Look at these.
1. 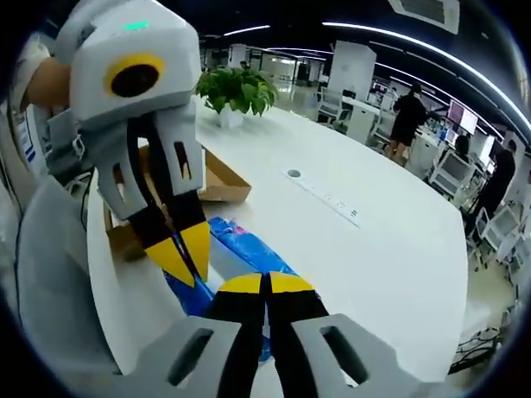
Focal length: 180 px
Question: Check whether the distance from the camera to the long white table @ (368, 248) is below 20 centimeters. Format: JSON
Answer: {"value": false}

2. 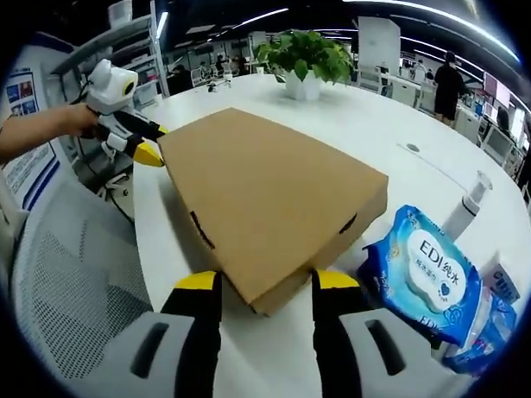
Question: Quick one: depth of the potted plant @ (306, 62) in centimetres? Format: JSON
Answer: {"value_cm": 45.1}

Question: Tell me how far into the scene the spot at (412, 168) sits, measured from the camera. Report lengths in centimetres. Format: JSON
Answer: {"value_cm": 28.6}

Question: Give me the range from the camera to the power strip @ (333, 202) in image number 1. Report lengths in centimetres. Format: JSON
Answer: {"value_cm": 45.7}

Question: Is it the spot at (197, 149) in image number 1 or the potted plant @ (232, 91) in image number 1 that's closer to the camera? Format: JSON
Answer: {"value": "spot at (197, 149) in image number 1"}

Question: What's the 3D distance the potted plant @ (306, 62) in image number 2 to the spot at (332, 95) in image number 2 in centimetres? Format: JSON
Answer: {"value_cm": 28.5}

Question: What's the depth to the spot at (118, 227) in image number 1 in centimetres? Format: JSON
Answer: {"value_cm": 21.6}

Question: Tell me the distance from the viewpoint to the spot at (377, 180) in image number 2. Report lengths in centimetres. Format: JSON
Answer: {"value_cm": 13.7}

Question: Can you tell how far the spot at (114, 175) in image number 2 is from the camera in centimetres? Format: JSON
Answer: {"value_cm": 169.6}

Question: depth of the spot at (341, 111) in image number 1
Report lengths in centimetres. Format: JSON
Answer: {"value_cm": 273.7}

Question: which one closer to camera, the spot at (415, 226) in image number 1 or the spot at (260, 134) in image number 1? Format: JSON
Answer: {"value": "spot at (415, 226) in image number 1"}

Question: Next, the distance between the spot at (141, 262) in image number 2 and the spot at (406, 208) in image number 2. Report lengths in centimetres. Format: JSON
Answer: {"value_cm": 34.8}

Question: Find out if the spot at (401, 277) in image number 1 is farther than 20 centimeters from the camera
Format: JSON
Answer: {"value": true}

